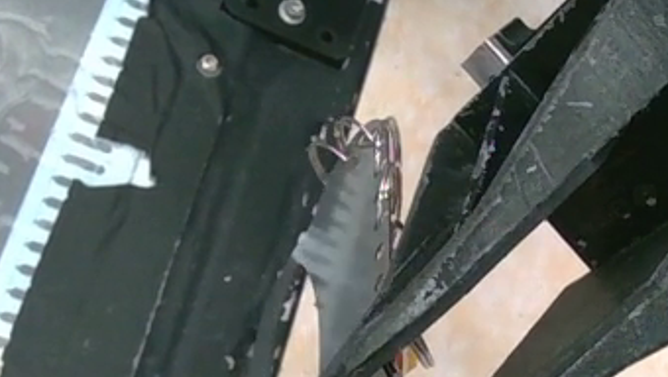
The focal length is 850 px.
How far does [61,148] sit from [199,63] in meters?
0.077

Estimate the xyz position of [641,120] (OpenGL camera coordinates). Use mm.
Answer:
(65, 14, -176)

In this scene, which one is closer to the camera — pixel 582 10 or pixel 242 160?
pixel 582 10

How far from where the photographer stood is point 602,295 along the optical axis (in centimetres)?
16.1

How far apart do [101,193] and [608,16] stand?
0.303 metres

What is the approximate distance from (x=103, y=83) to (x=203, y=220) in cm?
7.8

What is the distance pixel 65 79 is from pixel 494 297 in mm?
237

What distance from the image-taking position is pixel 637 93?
0.141 metres

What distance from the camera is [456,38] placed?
497mm

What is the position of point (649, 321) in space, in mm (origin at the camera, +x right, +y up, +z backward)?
(55, -23, -142)

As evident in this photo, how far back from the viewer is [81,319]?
0.383 m

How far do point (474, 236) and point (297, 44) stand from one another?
323 millimetres

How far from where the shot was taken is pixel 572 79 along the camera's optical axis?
143 millimetres

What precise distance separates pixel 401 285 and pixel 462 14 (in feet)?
1.224

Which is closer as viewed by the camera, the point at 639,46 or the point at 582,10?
the point at 639,46

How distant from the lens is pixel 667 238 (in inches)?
6.26

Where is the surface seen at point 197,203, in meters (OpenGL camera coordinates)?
(-0.064, -0.008, -0.418)

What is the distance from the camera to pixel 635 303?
0.472 ft

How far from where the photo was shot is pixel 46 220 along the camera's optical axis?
0.394 meters

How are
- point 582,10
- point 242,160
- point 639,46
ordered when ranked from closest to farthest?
point 639,46 < point 582,10 < point 242,160

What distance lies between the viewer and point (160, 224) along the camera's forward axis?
1.333 ft

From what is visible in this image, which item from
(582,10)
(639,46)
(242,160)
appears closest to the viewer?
(639,46)
